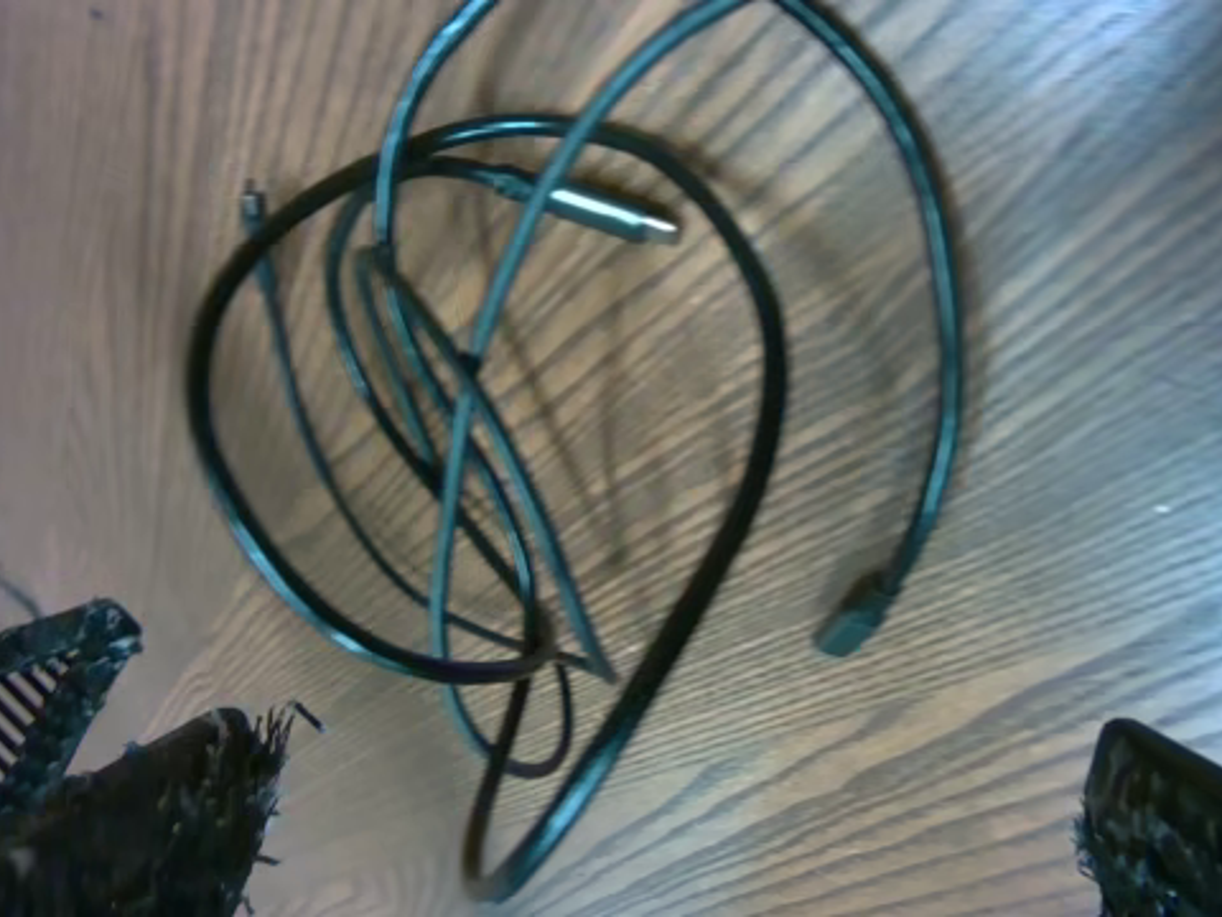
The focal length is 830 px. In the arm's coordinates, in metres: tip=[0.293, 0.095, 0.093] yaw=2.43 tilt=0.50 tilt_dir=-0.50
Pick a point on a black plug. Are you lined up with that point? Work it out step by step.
Black plug: at (854, 622)
Spot straight below the gripper: (927, 401)
Gap right in the image ≈ -0.007 m
Gap up in the image ≈ -0.055 m
Image right, in the arm's axes = (cos(yaw), sin(yaw)) = (cos(2.43), sin(2.43)) = (-0.757, 0.653)
Image up, in the arm's axes = (-sin(yaw), cos(yaw)) = (-0.653, -0.757)
Move = gap right × image right + gap up × image up = -0.007 × (-0.757, 0.653) + (-0.055) × (-0.653, -0.757) = (0.041, 0.037) m
Goal = tip + move = (0.293, 0.095) + (0.041, 0.037) = (0.334, 0.132) m
Length of the move = √(0.041² + 0.037²) = 0.055 m
Lined up (within 0.02 m)? 0.055 ≥ 0.02, so no
